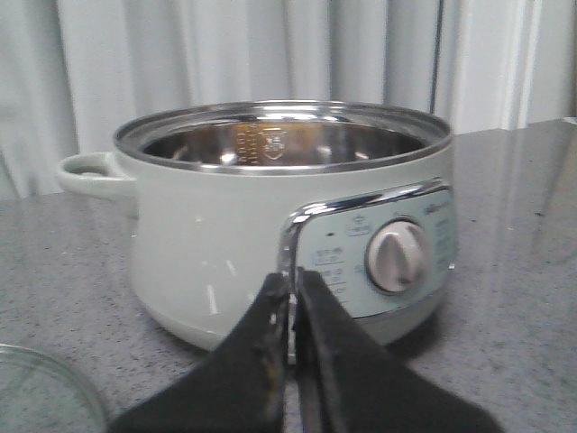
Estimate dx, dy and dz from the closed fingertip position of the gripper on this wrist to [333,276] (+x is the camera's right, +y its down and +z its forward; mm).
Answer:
(24, 9, 123)

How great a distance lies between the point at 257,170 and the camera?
9.05 inches

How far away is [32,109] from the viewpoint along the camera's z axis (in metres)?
0.59

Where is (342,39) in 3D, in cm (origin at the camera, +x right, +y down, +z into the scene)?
(9.2, -27.7, 77.6)

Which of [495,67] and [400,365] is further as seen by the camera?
[495,67]

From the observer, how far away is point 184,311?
268 mm

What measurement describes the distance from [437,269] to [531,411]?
0.309 feet

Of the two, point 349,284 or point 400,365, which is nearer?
point 400,365

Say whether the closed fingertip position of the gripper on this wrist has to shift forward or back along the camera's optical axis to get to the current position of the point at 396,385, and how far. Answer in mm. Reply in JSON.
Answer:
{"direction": "back", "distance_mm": 54}

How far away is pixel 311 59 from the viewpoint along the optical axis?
2.395ft

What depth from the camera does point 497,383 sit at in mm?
279

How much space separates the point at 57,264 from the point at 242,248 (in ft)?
0.92

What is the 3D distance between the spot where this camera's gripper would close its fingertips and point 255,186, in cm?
12.3

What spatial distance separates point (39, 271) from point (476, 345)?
0.39m

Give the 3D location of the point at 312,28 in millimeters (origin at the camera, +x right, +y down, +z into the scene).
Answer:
(37, -272, 714)

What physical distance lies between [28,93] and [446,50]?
27.80 inches

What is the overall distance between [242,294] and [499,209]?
42.0 cm

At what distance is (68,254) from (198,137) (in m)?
0.19

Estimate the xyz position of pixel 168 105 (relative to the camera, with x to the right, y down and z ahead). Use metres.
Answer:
(-0.179, -0.138, 0.660)

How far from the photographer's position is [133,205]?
271mm

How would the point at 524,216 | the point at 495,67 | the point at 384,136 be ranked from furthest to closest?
the point at 495,67, the point at 524,216, the point at 384,136

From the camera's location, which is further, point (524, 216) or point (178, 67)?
point (178, 67)

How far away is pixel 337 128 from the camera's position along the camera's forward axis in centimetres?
43.4

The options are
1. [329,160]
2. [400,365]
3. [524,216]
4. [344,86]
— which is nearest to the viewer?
[400,365]

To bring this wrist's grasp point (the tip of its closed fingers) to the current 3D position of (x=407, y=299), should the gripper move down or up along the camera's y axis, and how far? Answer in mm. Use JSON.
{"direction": "down", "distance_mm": 26}

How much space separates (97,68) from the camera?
59.7 cm

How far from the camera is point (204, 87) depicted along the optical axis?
2.198ft
